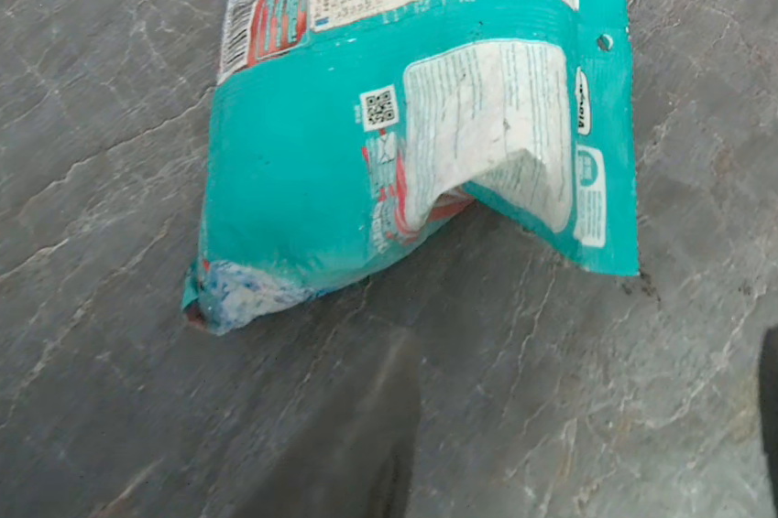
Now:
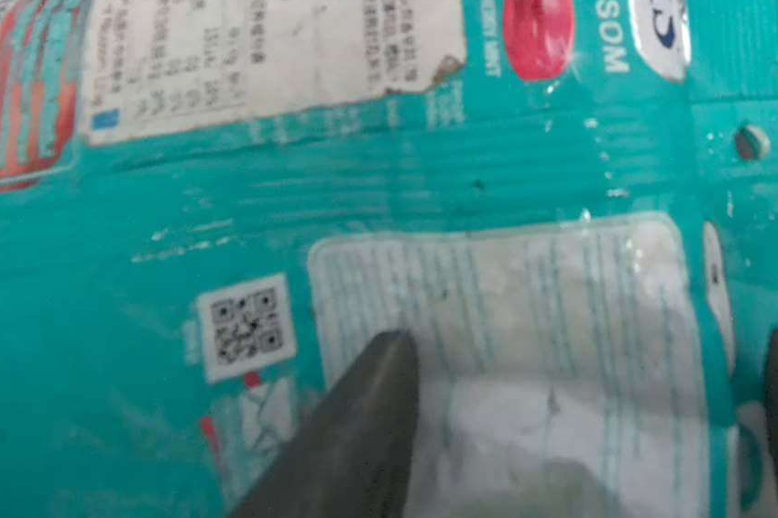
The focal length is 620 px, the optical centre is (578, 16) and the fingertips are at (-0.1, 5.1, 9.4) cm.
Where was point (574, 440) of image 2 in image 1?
[519, 139]
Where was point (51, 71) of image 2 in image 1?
[292, 9]
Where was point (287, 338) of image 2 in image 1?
[395, 114]
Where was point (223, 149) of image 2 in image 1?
[370, 26]
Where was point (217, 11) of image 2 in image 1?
out of view
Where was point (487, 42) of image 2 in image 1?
out of view
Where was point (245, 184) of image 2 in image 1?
[379, 38]
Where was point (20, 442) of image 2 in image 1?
[282, 171]
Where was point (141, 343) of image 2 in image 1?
[335, 113]
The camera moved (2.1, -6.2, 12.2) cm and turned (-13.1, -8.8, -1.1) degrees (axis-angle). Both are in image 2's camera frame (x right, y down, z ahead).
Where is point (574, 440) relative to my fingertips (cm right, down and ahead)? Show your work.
Match in image 1: (519, 139)
Lens distortion: small
Without the rotation = (519, 139) rotated by (13.1, 8.8, 1.1) degrees = (614, -5)
Parallax in y = -5 − 440 = -445 px
Pixels from centre = -5 − 16 = -21 px
Depth = (focal length × move down − pixels from centre × move ahead) / parallax = (620 × (-6.2) − (-21) × 12.2) / (-445) = (-3844 − (-256.2)) / (-445) = -3587.8 / (-445) = 8.1 cm
Right of the camera ≈ -0.1 cm
Down from the camera ≈ 5.2 cm
Offset = (right, down, depth) − fingertips = (-0.1, 5.2, 8.1) − (-0.1, 5.1, 9.4) = (0.0, 0.1, -1.3) cm
Would the fingertips close on that exact spot? yes
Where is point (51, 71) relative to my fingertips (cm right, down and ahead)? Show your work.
Match in image 1: (292, 9)
Lens distortion: small
Without the rotation = (292, 9) rotated by (13.1, 8.8, 1.1) degrees = (396, -136)
Parallax in x = 396 − 51 = 345 px
Pixels from centre = 396 − 578 = -182 px
Depth = (focal length × move right − pixels from centre × move ahead) / parallax = (620 × 2.1 − (-182) × 12.2) / 345 = (1302 − (-2220.4)) / 345 = 3522.4 / 345 = 10.2 cm
Right of the camera = (x − centre x) × depth / focal length = (51 − 578) × 10.2 / 620 = -8.7 cm
Down from the camera = (y − centre y) × depth / focal length = (71 − 16) × 10.2 / 620 = 0.9 cm
Offset = (right, down, depth) − fingertips = (-8.7, 0.9, 10.2) − (-0.1, 5.1, 9.4) = (-8.6, -4.2, 0.8) cm
Would the fingertips close on that exact spot? no
